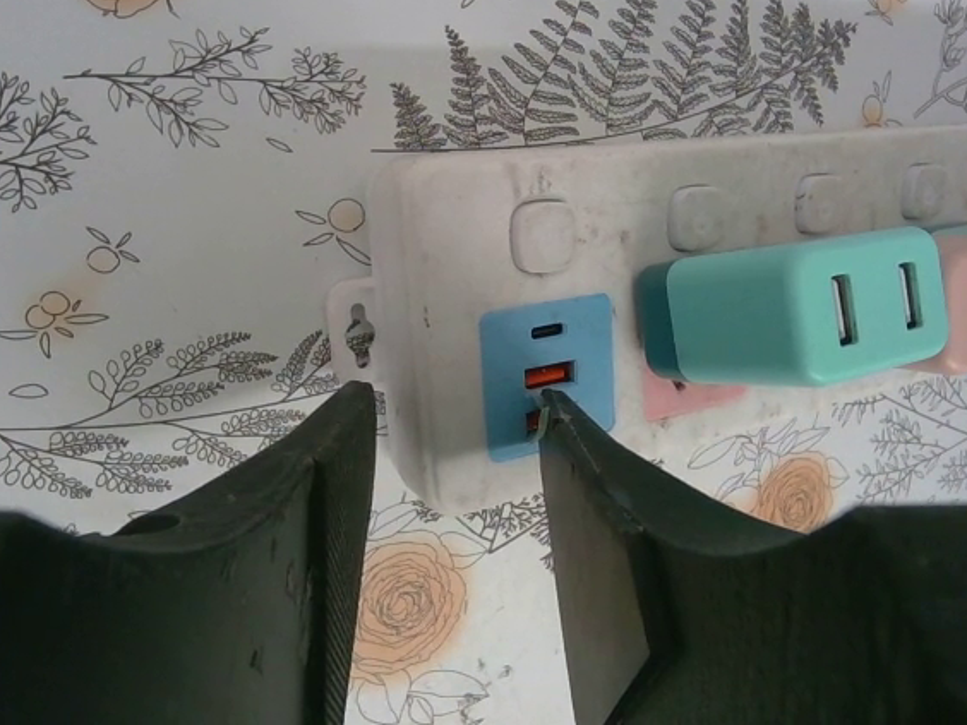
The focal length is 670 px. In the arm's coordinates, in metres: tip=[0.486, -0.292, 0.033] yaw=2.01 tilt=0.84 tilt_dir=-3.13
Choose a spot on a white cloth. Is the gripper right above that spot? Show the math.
White cloth: at (163, 161)
Spot straight below the gripper: (453, 399)
Gap right in the picture ~ -0.056 m
Gap up in the picture ~ 0.052 m
Picture right, in the arm's axes = (cos(yaw), sin(yaw)) = (cos(2.01), sin(2.01)) = (-0.425, 0.905)
Picture up, in the arm's axes = (-sin(yaw), cos(yaw)) = (-0.905, -0.425)
Move = gap right * picture right + gap up * picture up = -0.056 * (-0.425, 0.905) + 0.052 * (-0.905, -0.425) = (-0.023, -0.073) m
New position = tip + move = (0.486, -0.292) + (-0.023, -0.073) = (0.463, -0.365) m
Length of the move = sqrt((-0.023)**2 + (-0.073)**2) = 0.077 m
Lined up (within 0.02 m)? 0.077 >= 0.02, so no
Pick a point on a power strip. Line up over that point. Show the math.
Power strip: at (594, 194)
Spot straight below the gripper: (453, 399)
Gap right in the picture ~ 0.028 m
Gap up in the picture ~ 0.045 m
Picture right, in the arm's axes = (cos(yaw), sin(yaw)) = (cos(2.01), sin(2.01)) = (-0.425, 0.905)
Picture up, in the arm's axes = (-sin(yaw), cos(yaw)) = (-0.905, -0.425)
Move = gap right * picture right + gap up * picture up = 0.028 * (-0.425, 0.905) + 0.045 * (-0.905, -0.425) = (-0.053, 0.006) m
New position = tip + move = (0.486, -0.292) + (-0.053, 0.006) = (0.433, -0.286) m
Length of the move = sqrt((-0.053)**2 + 0.006**2) = 0.053 m
Lined up before the move (within 0.02 m)? 0.053 >= 0.02, so no
